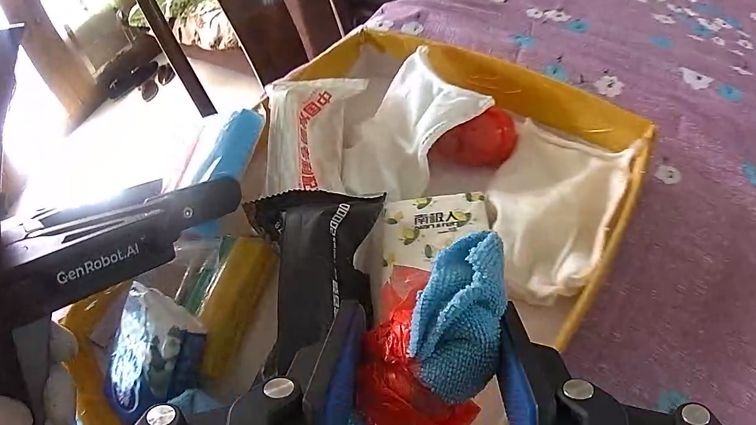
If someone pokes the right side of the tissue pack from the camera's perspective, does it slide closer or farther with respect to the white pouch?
Closer

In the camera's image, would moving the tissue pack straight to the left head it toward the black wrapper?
Yes

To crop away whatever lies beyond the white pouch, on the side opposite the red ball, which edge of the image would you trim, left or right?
Left

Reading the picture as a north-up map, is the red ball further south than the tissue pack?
No

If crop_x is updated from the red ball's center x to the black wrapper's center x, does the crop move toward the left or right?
Left

